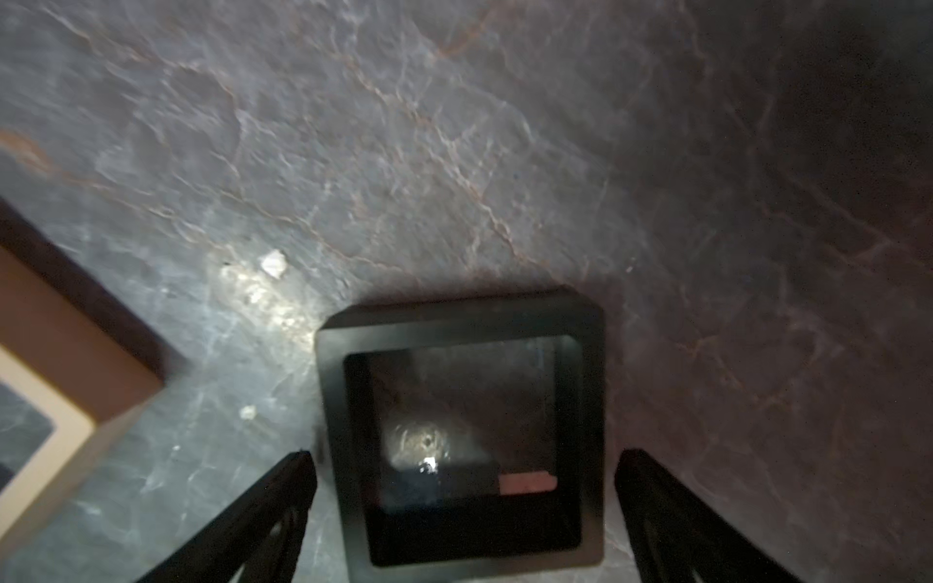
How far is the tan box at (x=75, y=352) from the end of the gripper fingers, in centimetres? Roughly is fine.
Around 11 centimetres
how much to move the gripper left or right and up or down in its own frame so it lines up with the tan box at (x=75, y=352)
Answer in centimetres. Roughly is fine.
Left: 10 centimetres, up: 4 centimetres
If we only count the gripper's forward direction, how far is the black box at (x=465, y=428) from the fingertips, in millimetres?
Around 11 millimetres
